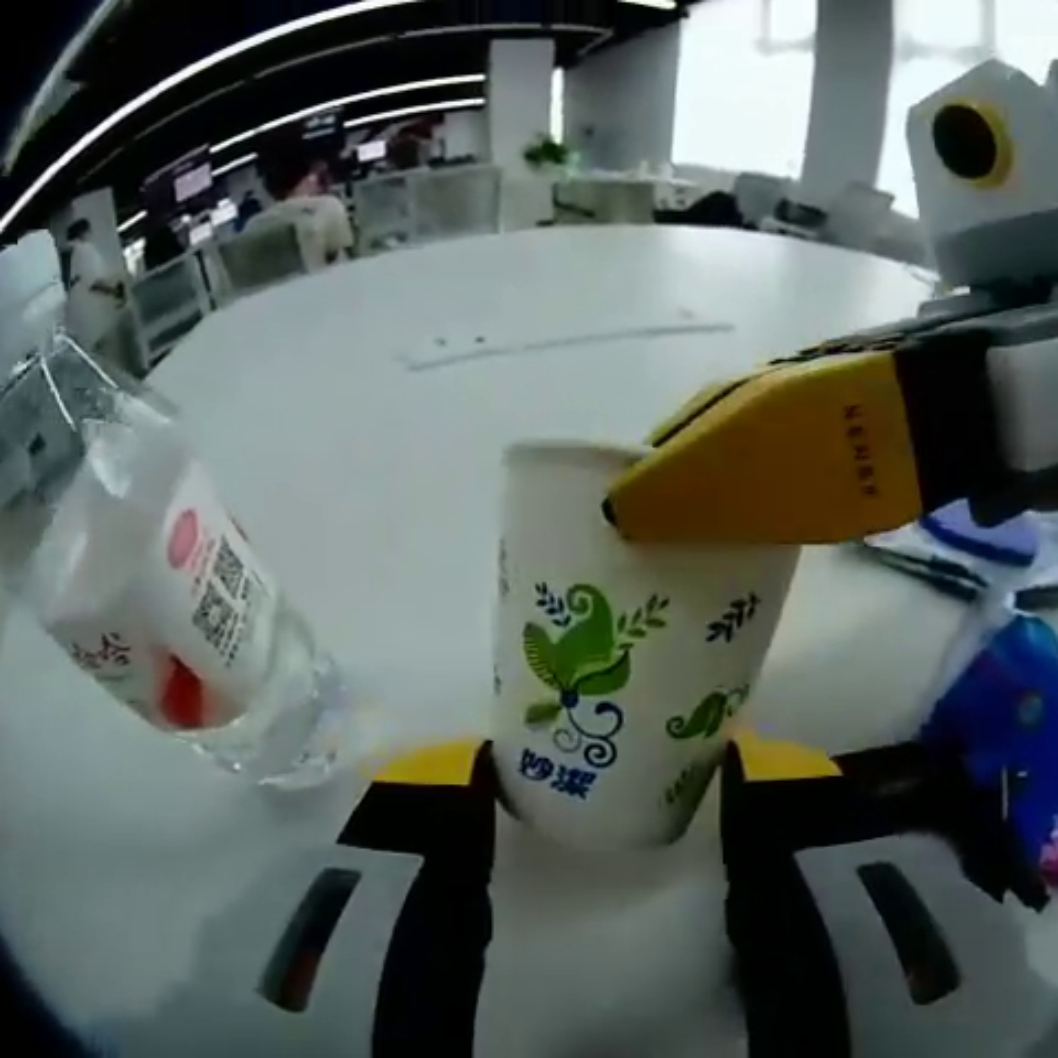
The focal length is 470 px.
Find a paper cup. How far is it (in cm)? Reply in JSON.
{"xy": [631, 649], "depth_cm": 8.1}
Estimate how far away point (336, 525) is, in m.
0.217
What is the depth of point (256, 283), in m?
1.445
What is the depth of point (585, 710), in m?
0.085
